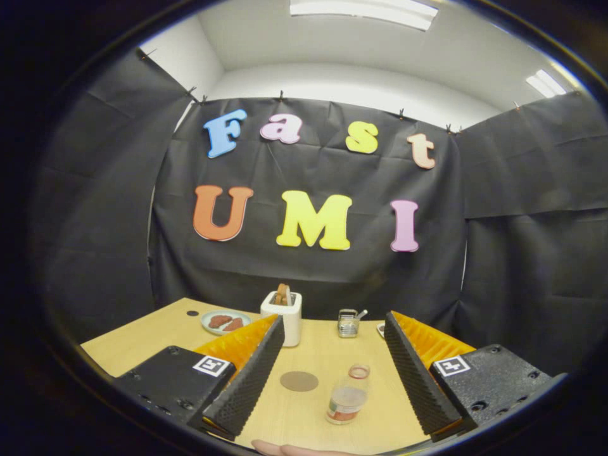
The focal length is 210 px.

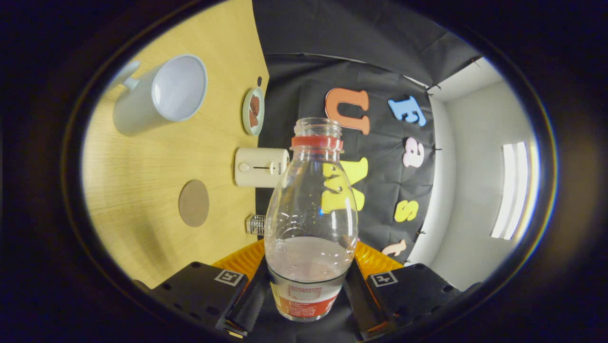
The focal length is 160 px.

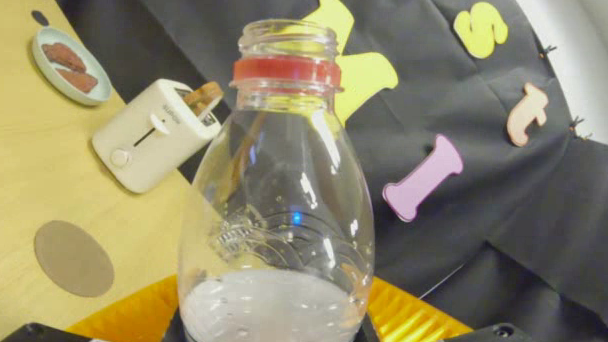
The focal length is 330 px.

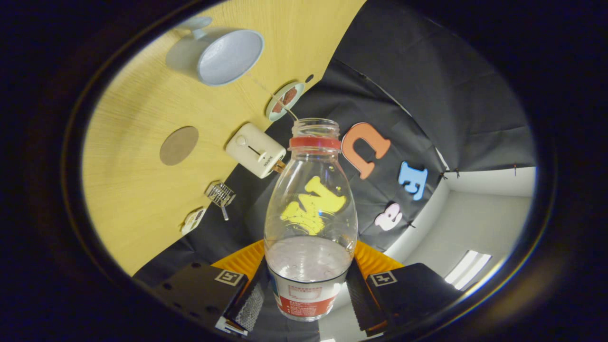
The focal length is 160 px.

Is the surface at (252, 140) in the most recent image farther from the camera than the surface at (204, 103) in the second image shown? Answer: yes
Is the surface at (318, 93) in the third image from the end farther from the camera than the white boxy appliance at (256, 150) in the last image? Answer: yes
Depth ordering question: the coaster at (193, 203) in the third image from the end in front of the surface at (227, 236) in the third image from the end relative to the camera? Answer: yes
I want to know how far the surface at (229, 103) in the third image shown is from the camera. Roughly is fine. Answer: approx. 76 centimeters
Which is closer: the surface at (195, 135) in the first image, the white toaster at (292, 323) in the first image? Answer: the white toaster at (292, 323) in the first image
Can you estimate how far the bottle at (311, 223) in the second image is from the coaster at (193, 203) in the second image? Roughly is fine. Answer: approx. 28 centimeters
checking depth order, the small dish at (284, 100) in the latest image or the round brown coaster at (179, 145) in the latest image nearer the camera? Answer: the round brown coaster
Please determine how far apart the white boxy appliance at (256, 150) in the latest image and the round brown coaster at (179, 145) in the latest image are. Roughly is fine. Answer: approx. 23 centimeters
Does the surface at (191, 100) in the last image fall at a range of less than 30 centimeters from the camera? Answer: yes
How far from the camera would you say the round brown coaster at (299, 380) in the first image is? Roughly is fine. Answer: approx. 40 centimeters
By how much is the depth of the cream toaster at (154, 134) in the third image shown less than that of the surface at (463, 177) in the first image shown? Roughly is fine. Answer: 55 centimeters
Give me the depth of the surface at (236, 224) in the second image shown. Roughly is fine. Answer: approx. 46 centimeters
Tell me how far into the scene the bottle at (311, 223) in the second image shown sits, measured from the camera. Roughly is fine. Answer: approx. 8 centimeters
